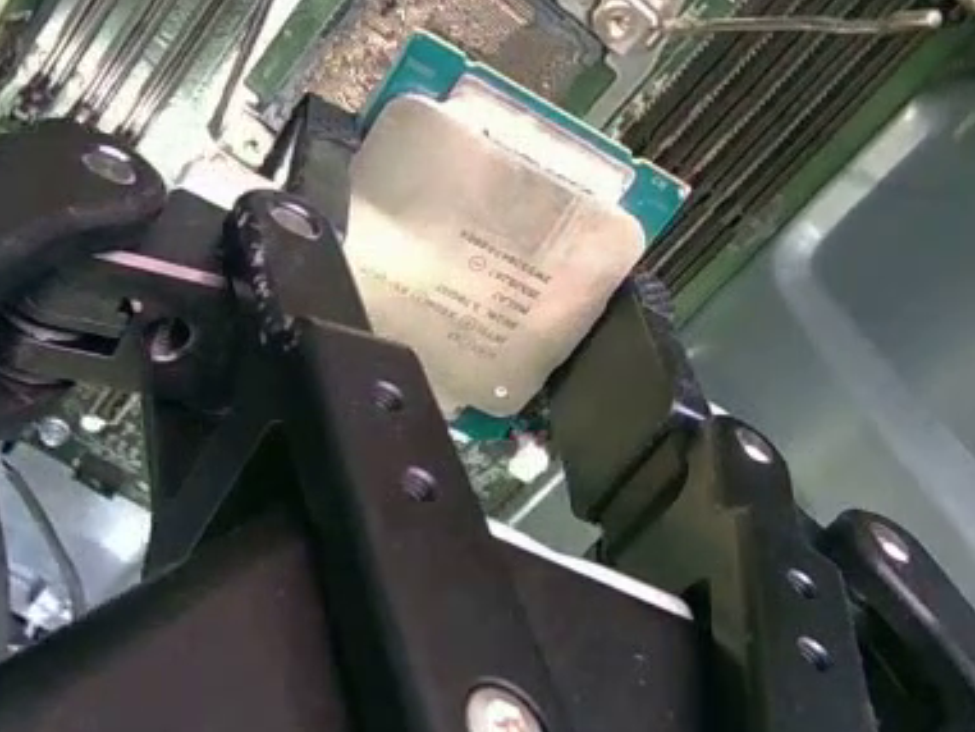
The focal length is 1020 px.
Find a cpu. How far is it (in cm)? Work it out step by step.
Pixel: (490, 252)
Endpoints: (353, 166), (597, 317)
Size in the image = sqrt((597 - 353)**2 + (317 - 166)**2) = 287 px
Real size ~ 4.3 cm
Depth = focal length * real size / size in the image = 1020 * 4.3 / 287 = 15.3 cm
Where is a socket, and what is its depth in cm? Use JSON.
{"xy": [446, 8], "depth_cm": 21.8}
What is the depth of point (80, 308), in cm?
10.3
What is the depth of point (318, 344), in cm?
9.1
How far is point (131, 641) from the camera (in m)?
0.065
